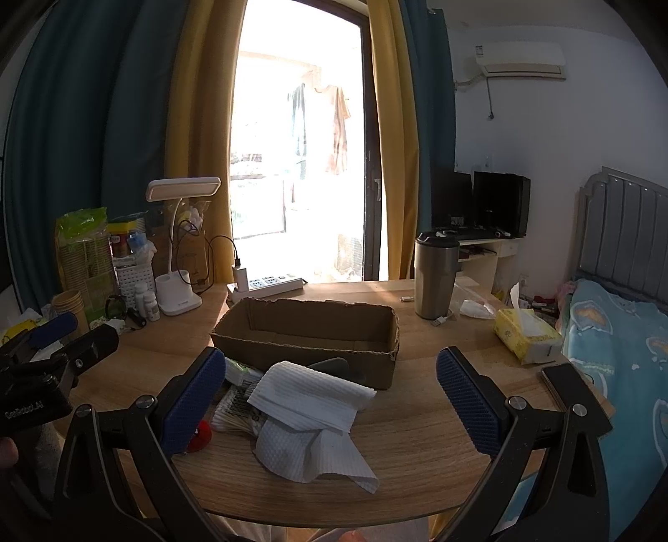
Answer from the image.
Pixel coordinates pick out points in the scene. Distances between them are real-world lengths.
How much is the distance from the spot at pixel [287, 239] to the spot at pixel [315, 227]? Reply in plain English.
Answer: 17.8 centimeters
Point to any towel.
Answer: [309, 400]
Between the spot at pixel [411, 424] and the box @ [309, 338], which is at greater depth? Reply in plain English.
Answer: The box @ [309, 338] is deeper.
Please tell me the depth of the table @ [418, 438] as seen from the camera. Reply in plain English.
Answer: Close to 23.0 centimeters.
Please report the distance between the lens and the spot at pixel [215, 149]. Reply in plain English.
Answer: Looks like 64.6 centimeters.
